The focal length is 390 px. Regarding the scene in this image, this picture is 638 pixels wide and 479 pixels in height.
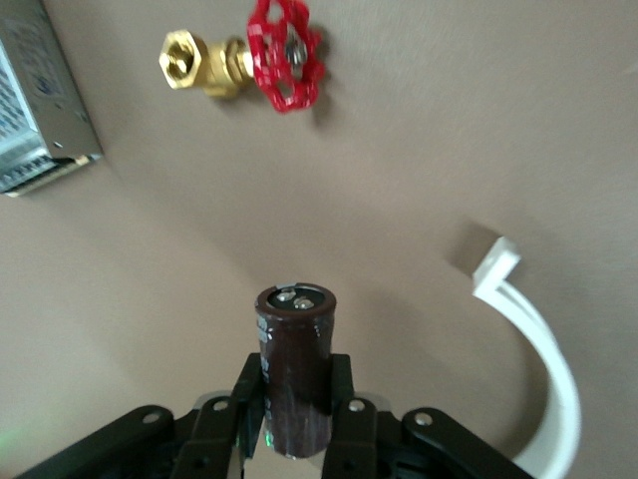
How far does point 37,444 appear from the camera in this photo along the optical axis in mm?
369

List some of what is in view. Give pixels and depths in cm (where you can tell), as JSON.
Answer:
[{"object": "red-handled brass valve", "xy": [284, 55], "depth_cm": 16.7}, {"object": "metal mesh box", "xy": [40, 120]}, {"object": "dark brown capacitor", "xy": [295, 370], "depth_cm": 13.4}]

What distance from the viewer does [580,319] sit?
0.192 m

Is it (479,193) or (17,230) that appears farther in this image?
(17,230)

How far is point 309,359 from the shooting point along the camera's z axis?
0.439 feet

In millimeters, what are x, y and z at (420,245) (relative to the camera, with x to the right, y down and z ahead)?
(53, 1, 208)

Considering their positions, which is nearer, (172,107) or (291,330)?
(291,330)

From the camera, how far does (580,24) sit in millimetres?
163

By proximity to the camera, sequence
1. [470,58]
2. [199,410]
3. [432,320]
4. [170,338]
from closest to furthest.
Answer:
1. [199,410]
2. [470,58]
3. [432,320]
4. [170,338]

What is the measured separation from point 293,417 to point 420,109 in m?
0.152

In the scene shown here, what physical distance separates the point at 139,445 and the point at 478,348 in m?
0.175

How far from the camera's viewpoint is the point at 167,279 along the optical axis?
26.8cm

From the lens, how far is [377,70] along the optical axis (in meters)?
0.193

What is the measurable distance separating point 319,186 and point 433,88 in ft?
0.251

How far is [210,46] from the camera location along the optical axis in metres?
0.188

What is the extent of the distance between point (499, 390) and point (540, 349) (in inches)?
1.80

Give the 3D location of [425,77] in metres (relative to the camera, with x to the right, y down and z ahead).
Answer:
(0.050, -0.081, 0.187)

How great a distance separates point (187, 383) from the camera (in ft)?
0.942
